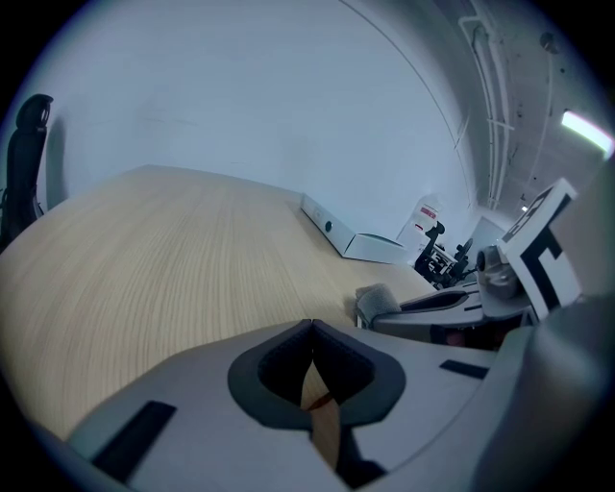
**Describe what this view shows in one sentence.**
A fisheye view over a gripper's jaws shows a mostly empty light wood table against a pale wall, with a shallow white box and another gripper-like device with a black-and-white marker on the right.

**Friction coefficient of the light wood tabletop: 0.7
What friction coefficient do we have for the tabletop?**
0.7

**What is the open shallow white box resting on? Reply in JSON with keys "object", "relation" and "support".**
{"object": "white box", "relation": "on", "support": "wooden table"}

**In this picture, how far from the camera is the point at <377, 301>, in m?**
0.133 m

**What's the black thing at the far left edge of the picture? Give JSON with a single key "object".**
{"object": "office chair"}

